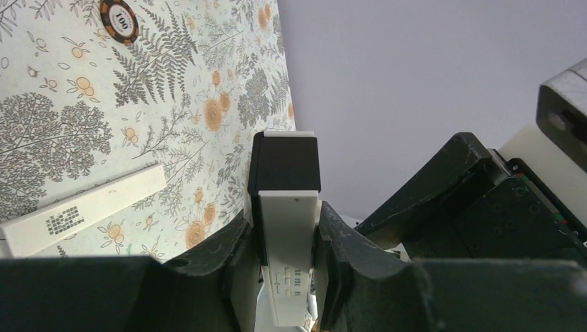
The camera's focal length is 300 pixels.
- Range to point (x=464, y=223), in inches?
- Its depth is about 6.8 inches.
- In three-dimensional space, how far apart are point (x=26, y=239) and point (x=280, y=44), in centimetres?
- They're about 62.2 centimetres apart.
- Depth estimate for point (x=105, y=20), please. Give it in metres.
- It's roughly 0.265 metres from the lens.
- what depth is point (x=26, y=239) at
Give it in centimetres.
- About 20.4 centimetres from the camera.
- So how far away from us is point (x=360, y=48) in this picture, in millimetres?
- I'd say 706 millimetres.
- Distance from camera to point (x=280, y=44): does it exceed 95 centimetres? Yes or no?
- no
